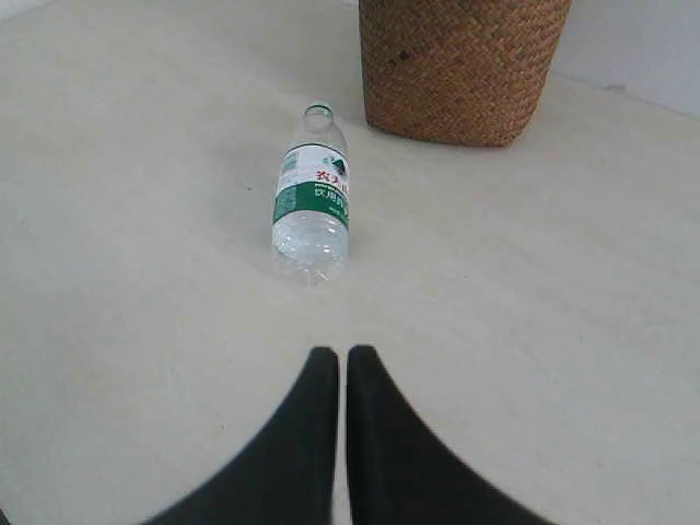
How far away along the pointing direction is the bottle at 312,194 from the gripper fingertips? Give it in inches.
11.9 in.
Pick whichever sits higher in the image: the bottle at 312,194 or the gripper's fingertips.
The bottle at 312,194.
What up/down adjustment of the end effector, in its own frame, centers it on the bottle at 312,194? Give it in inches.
Down: 1.6 in.
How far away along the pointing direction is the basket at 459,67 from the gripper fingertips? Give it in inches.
16.4 in.
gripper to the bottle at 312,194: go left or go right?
Left.
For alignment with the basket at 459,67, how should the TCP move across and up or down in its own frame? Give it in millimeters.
Right: 107 mm / up: 47 mm.
